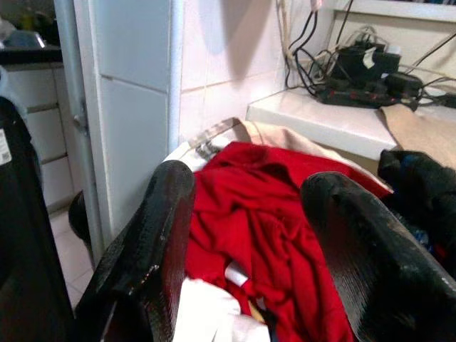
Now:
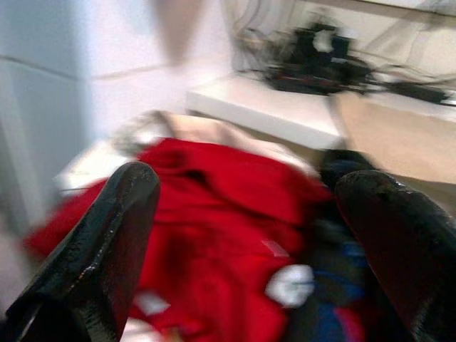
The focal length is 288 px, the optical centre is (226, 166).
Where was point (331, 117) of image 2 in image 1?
[381, 128]
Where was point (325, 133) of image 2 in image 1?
[377, 142]
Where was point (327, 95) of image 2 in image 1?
[376, 108]
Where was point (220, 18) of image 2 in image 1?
[277, 39]
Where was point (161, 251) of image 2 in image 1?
[246, 229]
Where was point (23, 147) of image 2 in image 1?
[113, 151]
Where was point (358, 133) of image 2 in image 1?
[411, 143]
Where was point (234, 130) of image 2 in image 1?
[296, 136]
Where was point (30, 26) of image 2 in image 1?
[135, 51]
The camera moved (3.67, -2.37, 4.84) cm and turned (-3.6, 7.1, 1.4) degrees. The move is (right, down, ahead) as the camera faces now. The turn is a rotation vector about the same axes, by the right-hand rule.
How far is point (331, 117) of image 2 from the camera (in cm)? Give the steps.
Match in image 1: (381, 128)
Lens distortion: small
With the camera's turn undone = (381, 128) rotated by (3.6, -7.1, -1.4) degrees = (338, 109)
Parallax in y = 109 - 117 = -8 px, too small to triangulate
Depth ≈ 54.0 cm
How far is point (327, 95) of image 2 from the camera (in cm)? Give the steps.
Match in image 1: (376, 108)
Lens distortion: small
With the camera's turn undone = (376, 108) rotated by (3.6, -7.1, -1.4) degrees = (333, 89)
Parallax in x = 333 - 327 = 6 px, too small to triangulate
Depth ≈ 69.1 cm
